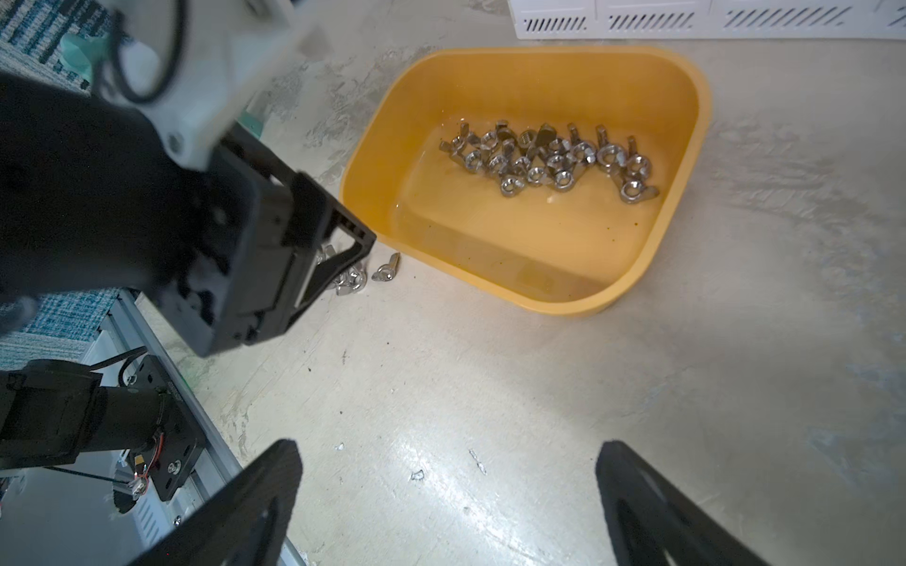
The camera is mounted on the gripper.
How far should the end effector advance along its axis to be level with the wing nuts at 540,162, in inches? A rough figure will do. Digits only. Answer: 9
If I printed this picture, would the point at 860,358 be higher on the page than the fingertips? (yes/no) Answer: Yes
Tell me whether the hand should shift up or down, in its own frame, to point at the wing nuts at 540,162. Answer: up
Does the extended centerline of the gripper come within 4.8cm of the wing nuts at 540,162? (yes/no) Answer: No
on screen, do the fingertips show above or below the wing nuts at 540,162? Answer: Below
